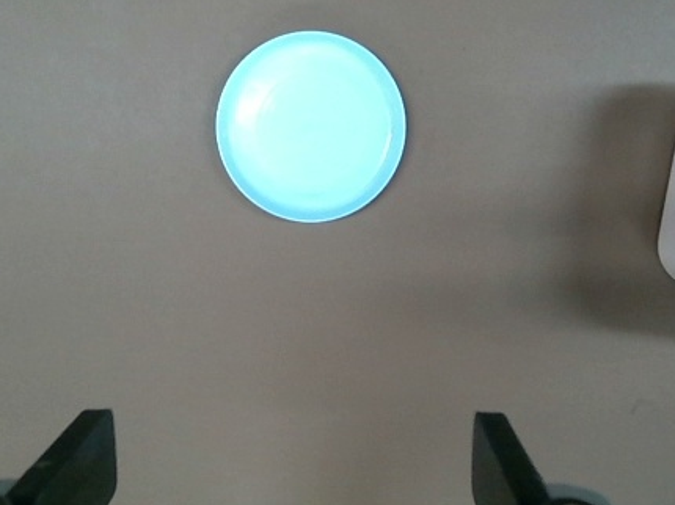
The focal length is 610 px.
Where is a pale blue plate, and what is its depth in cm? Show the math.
Pixel: (311, 119)
Edge pixels: (311, 32), (311, 221)
Size in pixels = 221 - 32 = 189 px
True size ≈ 18.6 cm
Depth = focal length · true size / size in pixels = 610 · 18.6 / 189 = 60.0 cm
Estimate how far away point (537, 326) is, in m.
0.641
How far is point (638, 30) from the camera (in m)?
0.604
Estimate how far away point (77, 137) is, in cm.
61.4
